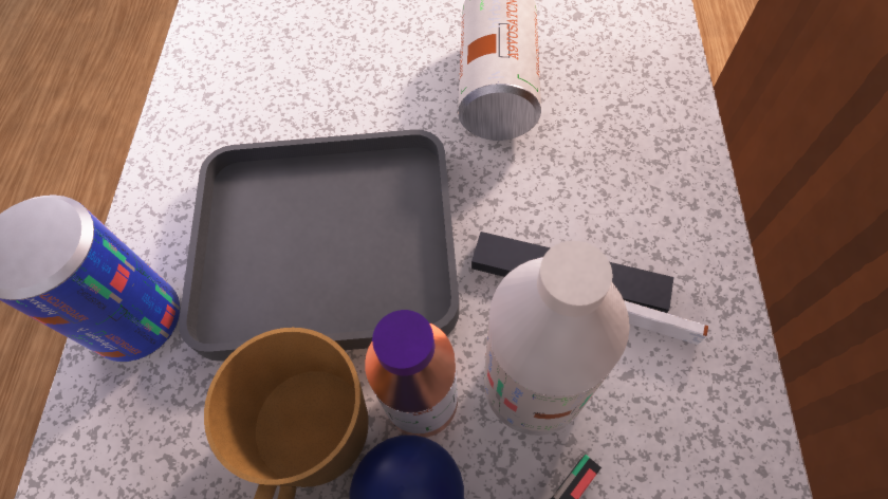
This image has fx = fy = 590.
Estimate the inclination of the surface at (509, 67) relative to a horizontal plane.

10 degrees.

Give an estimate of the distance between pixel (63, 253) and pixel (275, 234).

16 cm.

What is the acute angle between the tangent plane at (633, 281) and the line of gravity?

90 degrees.

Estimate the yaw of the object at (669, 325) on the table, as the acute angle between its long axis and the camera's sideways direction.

20 degrees.

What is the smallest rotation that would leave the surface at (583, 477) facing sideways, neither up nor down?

90 degrees.

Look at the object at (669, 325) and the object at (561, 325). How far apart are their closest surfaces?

4 cm.

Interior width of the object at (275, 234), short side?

16 cm.

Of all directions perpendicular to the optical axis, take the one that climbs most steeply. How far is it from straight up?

62 degrees.

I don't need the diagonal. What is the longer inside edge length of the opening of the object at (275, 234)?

18 cm.

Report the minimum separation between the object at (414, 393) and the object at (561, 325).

2 cm.

